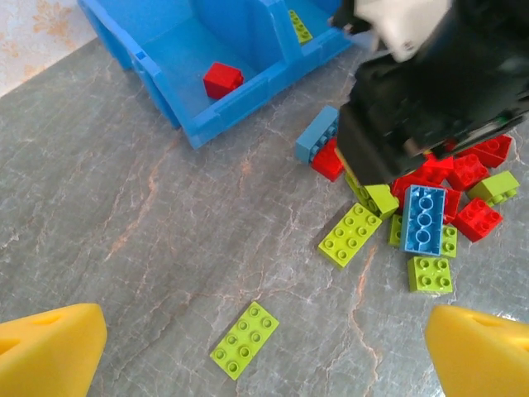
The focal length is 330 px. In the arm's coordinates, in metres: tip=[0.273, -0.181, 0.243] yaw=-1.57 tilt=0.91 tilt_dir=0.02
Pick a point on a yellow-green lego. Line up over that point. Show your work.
Yellow-green lego: pixel (252, 330)
Going straight down, the gripper lands at: (274, 346)
Gap right in the image ≈ -0.020 m
Gap up in the image ≈ 0.013 m
Image right, in the arm's axes = (cos(yaw), sin(yaw)) = (cos(-1.57), sin(-1.57)) = (0.001, -1.000)
Image up, in the arm's axes = (-sin(yaw), cos(yaw)) = (1.000, 0.001)
Move = gap right × image right + gap up × image up = -0.020 × (0.001, -1.000) + 0.013 × (1.000, 0.001) = (0.013, 0.020) m
New position = tip + move = (0.273, -0.181) + (0.013, 0.020) = (0.286, -0.161) m
Length of the move = √(0.013² + 0.020²) = 0.024 m
Lined up already (within 0.02 m)? 0.024 ≥ 0.02, so no
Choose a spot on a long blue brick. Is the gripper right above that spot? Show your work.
Long blue brick: pixel (322, 128)
Going straight down, the gripper lands at: (274, 346)
Gap right in the image ≈ 0.059 m
Gap up in the image ≈ 0.221 m
Image right, in the arm's axes = (cos(yaw), sin(yaw)) = (cos(-1.57), sin(-1.57)) = (0.001, -1.000)
Image up, in the arm's axes = (-sin(yaw), cos(yaw)) = (1.000, 0.001)
Move = gap right × image right + gap up × image up = 0.059 × (0.001, -1.000) + 0.221 × (1.000, 0.001) = (0.221, -0.059) m
New position = tip + move = (0.273, -0.181) + (0.221, -0.059) = (0.494, -0.240) m
Length of the move = √(0.221² + (-0.059)²) = 0.229 m
Lined up (within 0.02 m)? 0.229 ≥ 0.02, so no
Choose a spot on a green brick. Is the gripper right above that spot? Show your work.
Green brick: pixel (428, 273)
Going straight down, the gripper lands at: (274, 346)
Gap right in the image ≈ 0.146 m
Gap up in the image ≈ 0.060 m
Image right, in the arm's axes = (cos(yaw), sin(yaw)) = (cos(-1.57), sin(-1.57)) = (0.001, -1.000)
Image up, in the arm's axes = (-sin(yaw), cos(yaw)) = (1.000, 0.001)
Move = gap right × image right + gap up × image up = 0.146 × (0.001, -1.000) + 0.060 × (1.000, 0.001) = (0.060, -0.146) m
New position = tip + move = (0.273, -0.181) + (0.060, -0.146) = (0.333, -0.327) m
Length of the move = √(0.060² + (-0.146)²) = 0.158 m
Lined up (within 0.02 m)? 0.158 ≥ 0.02, so no
